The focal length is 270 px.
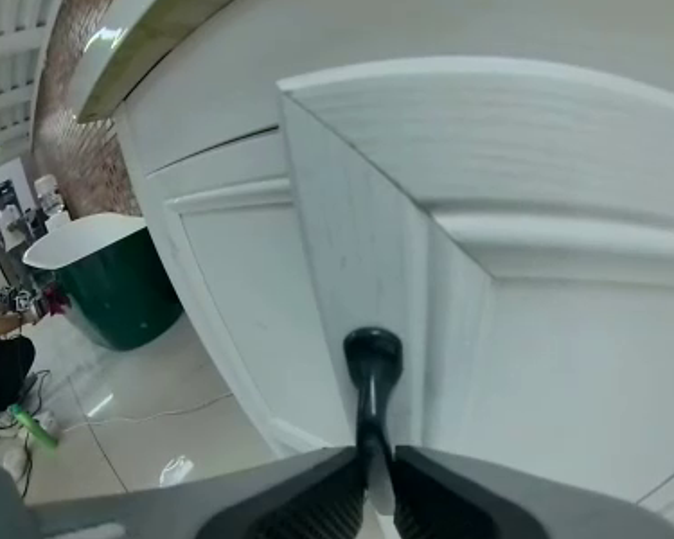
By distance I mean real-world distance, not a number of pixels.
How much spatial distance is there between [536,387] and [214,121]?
0.28m

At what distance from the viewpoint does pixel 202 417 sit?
74.2cm

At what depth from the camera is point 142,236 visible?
111.3cm

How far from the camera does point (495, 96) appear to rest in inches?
3.49

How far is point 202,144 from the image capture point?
201 mm

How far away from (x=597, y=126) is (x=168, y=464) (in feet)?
3.23

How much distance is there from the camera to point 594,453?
116 mm

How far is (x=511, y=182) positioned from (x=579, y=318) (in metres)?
0.08

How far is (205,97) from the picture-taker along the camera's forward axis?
0.18 m

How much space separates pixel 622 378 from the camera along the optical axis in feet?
0.31

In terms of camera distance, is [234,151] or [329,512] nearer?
[329,512]

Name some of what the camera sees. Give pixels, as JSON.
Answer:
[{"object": "door panel", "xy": [360, 209]}]

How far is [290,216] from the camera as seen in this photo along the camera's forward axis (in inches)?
7.34

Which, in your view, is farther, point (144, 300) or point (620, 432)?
point (144, 300)

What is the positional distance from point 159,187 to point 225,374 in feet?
1.00

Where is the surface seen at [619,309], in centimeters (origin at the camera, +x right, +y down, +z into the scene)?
(13.4, 1.4, 8.9)

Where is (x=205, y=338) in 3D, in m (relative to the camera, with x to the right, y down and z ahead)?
(-0.200, 0.099, 0.392)
